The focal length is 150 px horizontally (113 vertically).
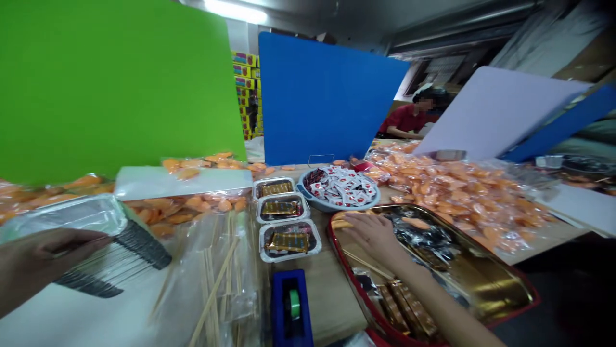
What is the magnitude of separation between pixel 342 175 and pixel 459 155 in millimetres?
666

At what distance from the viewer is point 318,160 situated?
2.825ft

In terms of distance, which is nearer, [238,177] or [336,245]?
[336,245]

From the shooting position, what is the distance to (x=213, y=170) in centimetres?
51.3

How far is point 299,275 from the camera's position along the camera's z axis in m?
0.289

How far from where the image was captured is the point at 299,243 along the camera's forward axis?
1.099 feet

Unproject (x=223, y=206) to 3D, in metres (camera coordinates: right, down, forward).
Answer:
(-0.245, 0.139, 0.477)

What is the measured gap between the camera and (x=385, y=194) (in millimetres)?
687

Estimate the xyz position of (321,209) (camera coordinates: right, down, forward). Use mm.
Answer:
(68, 160, 501)

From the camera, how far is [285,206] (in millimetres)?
411

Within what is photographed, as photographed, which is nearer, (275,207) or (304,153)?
(275,207)

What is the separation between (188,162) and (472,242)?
92.4 centimetres

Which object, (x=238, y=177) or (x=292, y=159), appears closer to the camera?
(x=238, y=177)

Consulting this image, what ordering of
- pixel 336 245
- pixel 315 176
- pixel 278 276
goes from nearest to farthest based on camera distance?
pixel 278 276, pixel 336 245, pixel 315 176

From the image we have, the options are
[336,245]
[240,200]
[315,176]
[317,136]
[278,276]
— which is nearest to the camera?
[278,276]

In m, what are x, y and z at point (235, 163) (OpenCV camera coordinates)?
(-0.267, -0.051, 0.610)

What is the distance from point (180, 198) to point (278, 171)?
0.402m

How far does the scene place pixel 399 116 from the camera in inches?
62.33

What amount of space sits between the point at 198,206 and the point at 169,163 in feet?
0.678

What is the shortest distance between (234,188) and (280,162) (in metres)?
0.351

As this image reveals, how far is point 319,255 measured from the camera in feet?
1.284

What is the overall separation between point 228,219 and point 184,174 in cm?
23.3

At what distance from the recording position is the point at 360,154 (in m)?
0.915
